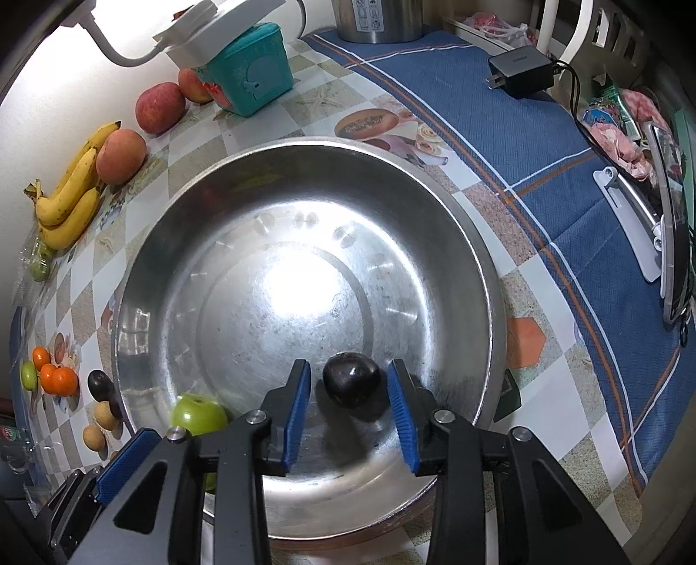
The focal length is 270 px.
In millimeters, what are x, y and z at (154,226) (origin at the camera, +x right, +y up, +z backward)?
(-134, 51, -146)

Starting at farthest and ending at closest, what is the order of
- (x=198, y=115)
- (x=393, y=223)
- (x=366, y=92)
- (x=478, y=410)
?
(x=198, y=115) → (x=366, y=92) → (x=393, y=223) → (x=478, y=410)

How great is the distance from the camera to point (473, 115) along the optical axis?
171mm

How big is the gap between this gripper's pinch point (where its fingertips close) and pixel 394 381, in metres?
0.03

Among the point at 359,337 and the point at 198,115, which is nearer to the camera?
the point at 359,337

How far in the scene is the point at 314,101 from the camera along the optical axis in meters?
0.20

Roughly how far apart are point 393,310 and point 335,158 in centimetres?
9.4

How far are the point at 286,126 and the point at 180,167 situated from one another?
0.11 m

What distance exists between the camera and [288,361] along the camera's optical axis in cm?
14.3

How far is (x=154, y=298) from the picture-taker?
0.508 ft

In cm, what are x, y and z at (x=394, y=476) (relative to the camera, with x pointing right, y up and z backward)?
(2.3, -8.6, -10.7)

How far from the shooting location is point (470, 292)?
0.11 metres

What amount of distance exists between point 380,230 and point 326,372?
85mm

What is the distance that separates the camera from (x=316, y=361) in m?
0.14

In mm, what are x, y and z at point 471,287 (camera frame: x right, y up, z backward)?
(57, 5, -113)

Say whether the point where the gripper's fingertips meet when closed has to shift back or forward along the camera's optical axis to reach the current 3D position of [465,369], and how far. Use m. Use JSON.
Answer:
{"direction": "back", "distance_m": 0.019}

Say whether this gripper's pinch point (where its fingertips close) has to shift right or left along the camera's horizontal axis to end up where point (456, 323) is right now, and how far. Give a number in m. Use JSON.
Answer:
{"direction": "right", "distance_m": 0.052}

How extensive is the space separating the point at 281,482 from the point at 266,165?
0.19 meters

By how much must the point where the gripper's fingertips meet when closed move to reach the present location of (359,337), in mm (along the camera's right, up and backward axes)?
(6, 16, -12)

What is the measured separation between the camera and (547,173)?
149 mm

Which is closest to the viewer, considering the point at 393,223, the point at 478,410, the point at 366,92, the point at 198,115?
the point at 478,410

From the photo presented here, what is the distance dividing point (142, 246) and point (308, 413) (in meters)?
0.16

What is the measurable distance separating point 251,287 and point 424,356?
0.358ft

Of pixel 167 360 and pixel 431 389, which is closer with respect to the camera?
pixel 431 389

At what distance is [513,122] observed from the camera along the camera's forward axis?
165 mm

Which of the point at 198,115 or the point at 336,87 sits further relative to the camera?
the point at 198,115

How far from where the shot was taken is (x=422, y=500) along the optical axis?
0.09 metres
